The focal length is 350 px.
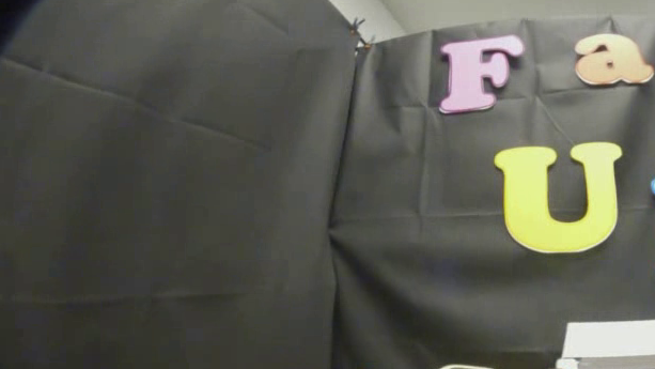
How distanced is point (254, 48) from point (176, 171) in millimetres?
461

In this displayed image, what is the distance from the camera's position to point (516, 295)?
2.338ft

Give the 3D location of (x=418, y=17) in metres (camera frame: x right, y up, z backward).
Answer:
(0.633, 1.679, -2.624)

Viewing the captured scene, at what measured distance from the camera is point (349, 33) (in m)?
1.280

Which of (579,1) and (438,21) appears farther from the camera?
(438,21)

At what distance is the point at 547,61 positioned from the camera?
0.901 metres

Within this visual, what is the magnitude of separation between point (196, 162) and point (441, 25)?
106.19 inches

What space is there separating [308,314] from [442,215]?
496mm

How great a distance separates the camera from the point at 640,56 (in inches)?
27.56

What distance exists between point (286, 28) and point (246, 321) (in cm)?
96.3

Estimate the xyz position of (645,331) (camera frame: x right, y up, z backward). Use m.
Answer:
(0.580, -0.319, -0.377)

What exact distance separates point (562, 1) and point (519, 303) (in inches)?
99.81

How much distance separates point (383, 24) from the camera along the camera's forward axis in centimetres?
250.6

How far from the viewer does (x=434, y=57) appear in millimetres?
1172

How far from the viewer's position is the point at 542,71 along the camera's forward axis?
2.958 feet

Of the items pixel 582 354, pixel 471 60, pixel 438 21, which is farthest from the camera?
pixel 438 21

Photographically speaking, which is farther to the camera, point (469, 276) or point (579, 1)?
point (579, 1)

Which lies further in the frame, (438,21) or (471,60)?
(438,21)

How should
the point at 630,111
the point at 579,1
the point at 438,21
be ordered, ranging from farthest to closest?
the point at 438,21 → the point at 579,1 → the point at 630,111

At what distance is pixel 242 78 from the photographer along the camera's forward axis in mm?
888

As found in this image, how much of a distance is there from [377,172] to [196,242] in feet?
1.949

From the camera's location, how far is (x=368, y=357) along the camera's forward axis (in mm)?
907

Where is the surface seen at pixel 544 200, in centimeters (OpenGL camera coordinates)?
(55.3, -3.8, -75.1)
